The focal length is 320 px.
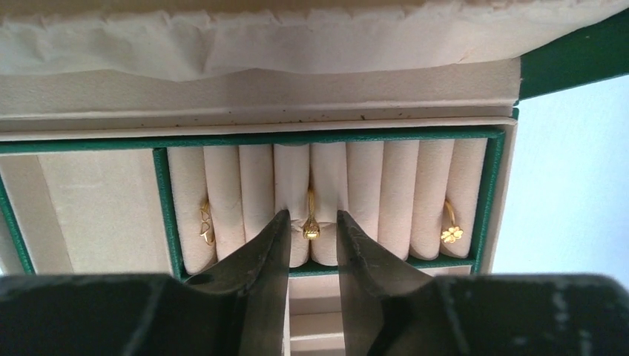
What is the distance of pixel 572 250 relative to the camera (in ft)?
0.758

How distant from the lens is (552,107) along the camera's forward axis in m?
0.194

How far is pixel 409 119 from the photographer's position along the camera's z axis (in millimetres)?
133

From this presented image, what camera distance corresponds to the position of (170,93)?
12.2 cm

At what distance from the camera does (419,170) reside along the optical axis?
0.476 feet

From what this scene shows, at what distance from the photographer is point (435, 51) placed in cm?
10.4

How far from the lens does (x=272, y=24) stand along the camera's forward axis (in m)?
0.074

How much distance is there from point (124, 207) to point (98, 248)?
0.088 feet

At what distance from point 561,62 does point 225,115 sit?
0.125 m

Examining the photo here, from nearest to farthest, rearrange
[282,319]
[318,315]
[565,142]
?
[282,319]
[318,315]
[565,142]

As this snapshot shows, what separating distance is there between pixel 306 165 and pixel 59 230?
0.122 metres

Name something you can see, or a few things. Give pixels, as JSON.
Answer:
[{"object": "clover ring", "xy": [451, 232]}]

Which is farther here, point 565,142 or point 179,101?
point 565,142

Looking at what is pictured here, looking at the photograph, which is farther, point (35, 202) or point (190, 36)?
point (35, 202)

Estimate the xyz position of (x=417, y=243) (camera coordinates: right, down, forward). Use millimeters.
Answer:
(50, 32, 157)

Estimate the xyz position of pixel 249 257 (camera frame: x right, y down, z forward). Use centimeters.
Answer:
(-1.9, 2.2, 9.1)

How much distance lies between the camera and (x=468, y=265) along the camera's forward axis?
0.162 m

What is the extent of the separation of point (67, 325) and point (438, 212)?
0.146 m
